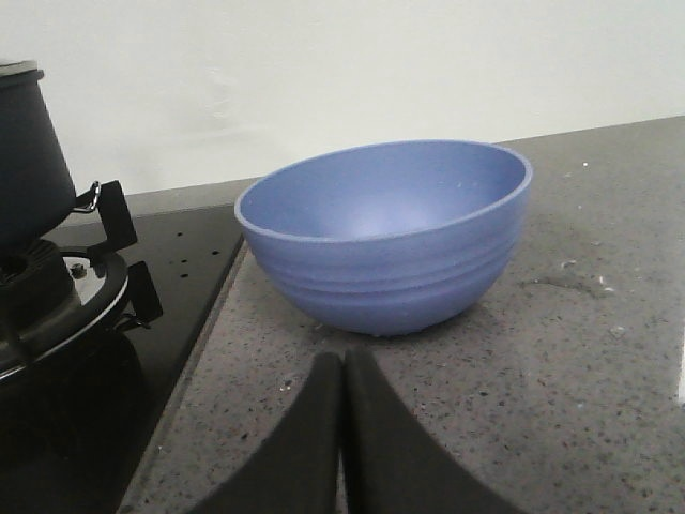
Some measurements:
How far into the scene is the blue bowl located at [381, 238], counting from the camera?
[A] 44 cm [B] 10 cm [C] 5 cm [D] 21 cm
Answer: D
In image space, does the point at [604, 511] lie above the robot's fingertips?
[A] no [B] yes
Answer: A
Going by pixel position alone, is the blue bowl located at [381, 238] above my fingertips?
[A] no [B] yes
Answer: B
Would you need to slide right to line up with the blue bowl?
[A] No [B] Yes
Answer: B
